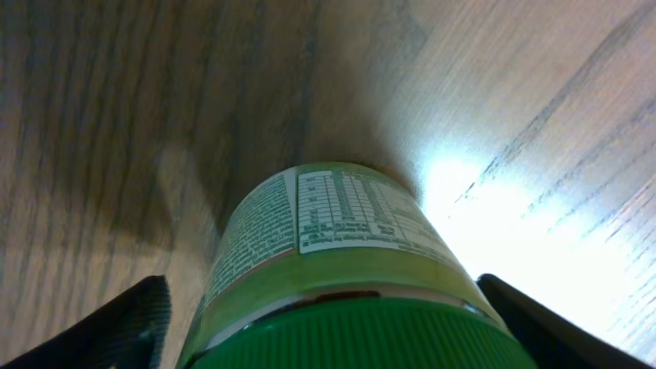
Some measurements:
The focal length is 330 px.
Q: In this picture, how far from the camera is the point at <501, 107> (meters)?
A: 0.101
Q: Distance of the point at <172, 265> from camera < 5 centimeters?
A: no
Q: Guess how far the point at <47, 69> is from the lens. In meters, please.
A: 0.087
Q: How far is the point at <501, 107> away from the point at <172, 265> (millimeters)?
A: 119
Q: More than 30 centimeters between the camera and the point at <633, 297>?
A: no
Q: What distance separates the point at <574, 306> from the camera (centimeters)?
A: 13.6
